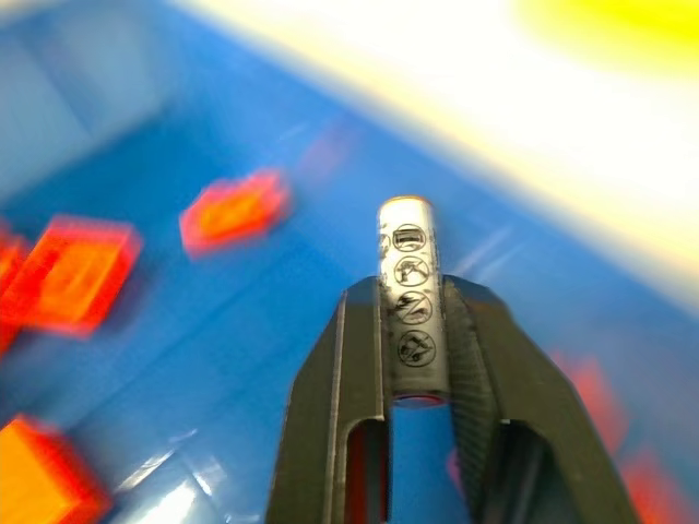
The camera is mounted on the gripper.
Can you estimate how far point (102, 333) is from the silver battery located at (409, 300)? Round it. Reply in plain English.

Close to 11 centimetres.

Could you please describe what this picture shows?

A dark gripper holds a small silver cylinder that looks like a battery above a blue surface, with blurry orange and red objects around it.

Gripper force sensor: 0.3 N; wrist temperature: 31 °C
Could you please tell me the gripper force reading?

0.3 N

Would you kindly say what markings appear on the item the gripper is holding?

Small black circular warning symbols

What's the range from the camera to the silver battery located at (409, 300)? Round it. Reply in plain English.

Looks like 9 centimetres.

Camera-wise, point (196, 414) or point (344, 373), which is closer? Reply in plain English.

The closer one is point (344, 373).

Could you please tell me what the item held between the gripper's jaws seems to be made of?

It seems to have a metal casing, with a silvery finish.

